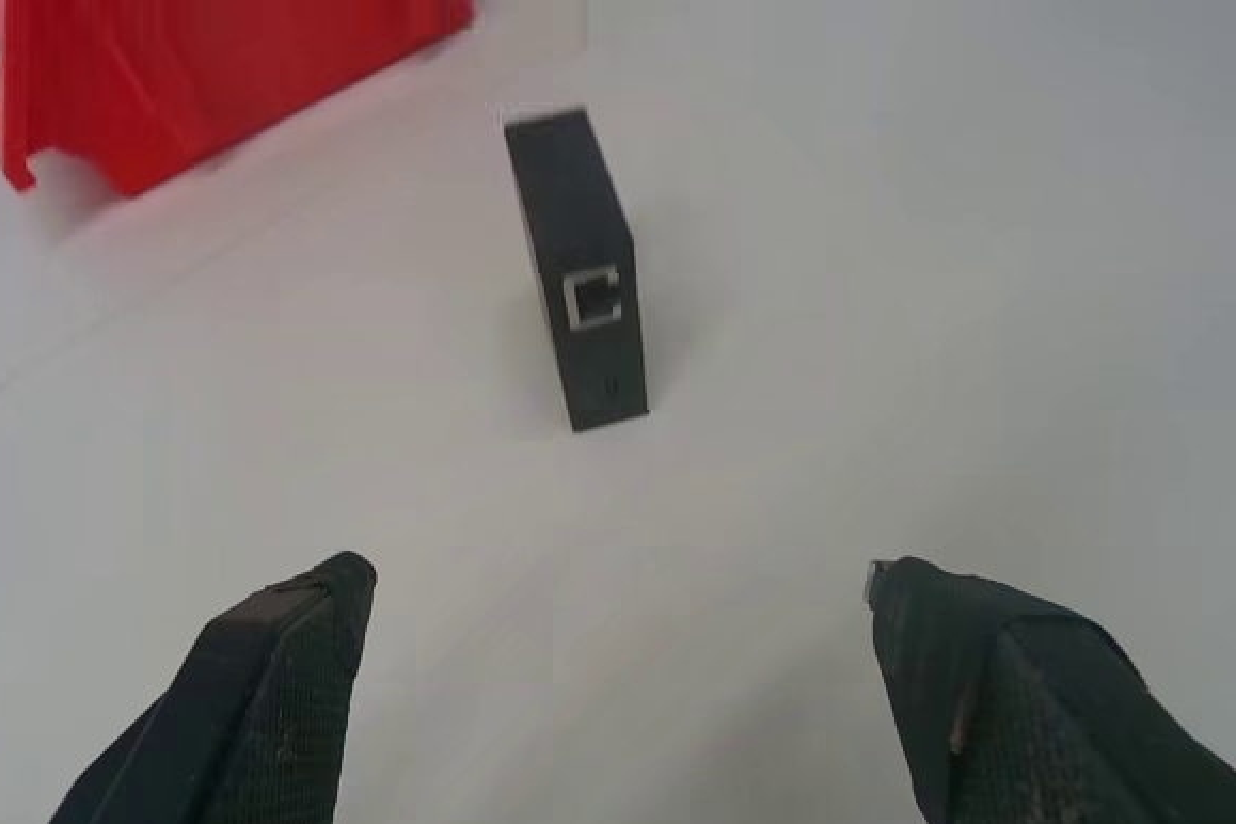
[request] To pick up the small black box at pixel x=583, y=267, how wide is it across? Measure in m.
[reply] 0.019 m
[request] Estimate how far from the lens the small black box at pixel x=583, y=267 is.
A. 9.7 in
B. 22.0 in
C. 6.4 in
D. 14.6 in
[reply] C
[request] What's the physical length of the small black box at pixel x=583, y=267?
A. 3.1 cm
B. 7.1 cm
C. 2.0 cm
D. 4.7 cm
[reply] B
